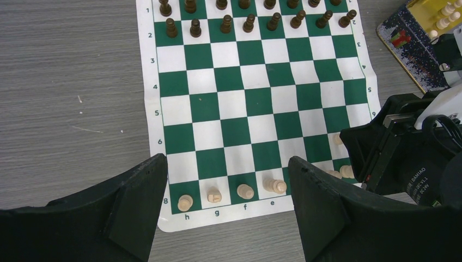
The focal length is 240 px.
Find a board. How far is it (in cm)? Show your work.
Pixel: (254, 95)
Edges: (147, 116), (376, 91)
Apparent span = √((376 - 147)² + (116 - 91)²) = 230 px
Actual span ≈ 33.1 cm
Depth = focal length × actual span / apparent span = 240 × 33.1 / 230 = 34.5 cm
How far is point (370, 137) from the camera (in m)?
0.242
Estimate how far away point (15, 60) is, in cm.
29.3
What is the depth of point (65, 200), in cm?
7.8
